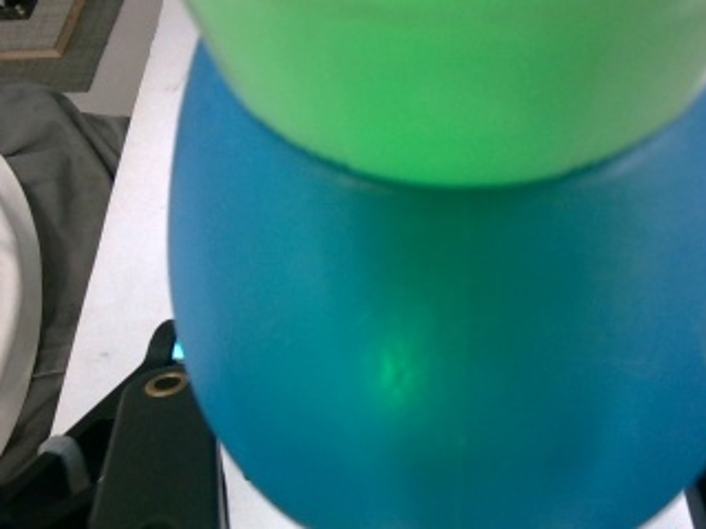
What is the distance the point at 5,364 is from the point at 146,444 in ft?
0.766

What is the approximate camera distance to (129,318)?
22.5 centimetres

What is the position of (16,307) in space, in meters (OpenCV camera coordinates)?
(-0.173, 0.022, 0.257)

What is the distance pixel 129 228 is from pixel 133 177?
0.031 metres

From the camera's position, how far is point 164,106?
278mm

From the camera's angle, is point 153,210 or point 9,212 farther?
point 9,212

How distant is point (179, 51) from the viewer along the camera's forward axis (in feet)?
0.970

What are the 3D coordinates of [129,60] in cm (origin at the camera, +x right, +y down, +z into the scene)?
(-55.5, -50.8, 121.9)

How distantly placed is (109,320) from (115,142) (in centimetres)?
15.9

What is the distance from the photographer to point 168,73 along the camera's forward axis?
28.8 cm

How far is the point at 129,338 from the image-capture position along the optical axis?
0.724ft

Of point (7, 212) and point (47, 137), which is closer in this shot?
point (7, 212)

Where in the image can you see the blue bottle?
(466, 364)

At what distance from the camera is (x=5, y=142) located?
301mm

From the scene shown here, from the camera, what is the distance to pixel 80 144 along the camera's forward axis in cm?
31.7

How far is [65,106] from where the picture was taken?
0.332 m

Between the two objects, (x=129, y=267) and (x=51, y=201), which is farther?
(x=51, y=201)

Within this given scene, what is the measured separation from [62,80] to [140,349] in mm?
1279
